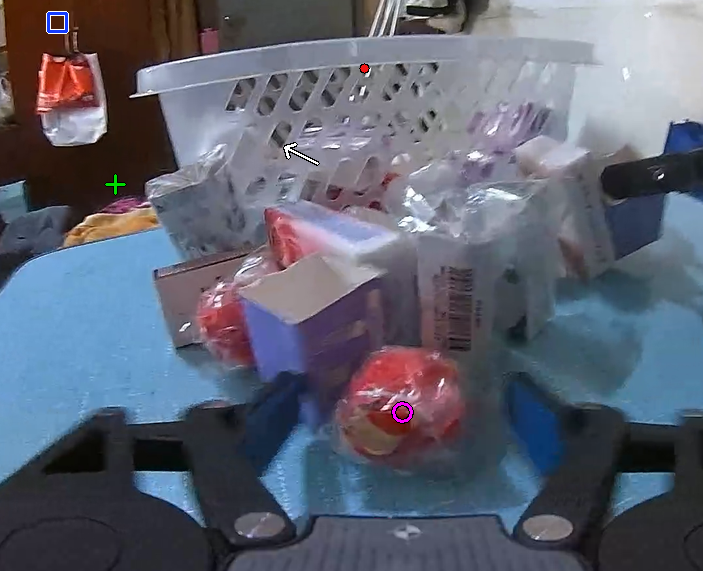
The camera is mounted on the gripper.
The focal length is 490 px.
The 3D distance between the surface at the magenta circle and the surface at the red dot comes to 0.179 meters.
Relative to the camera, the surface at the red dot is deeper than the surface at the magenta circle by 0.106 meters.
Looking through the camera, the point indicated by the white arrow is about 0.247 meters away.
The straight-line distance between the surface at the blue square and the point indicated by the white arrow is 2.348 meters.
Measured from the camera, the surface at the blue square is 1.746 meters away.
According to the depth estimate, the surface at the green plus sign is 2.188 meters from the camera.
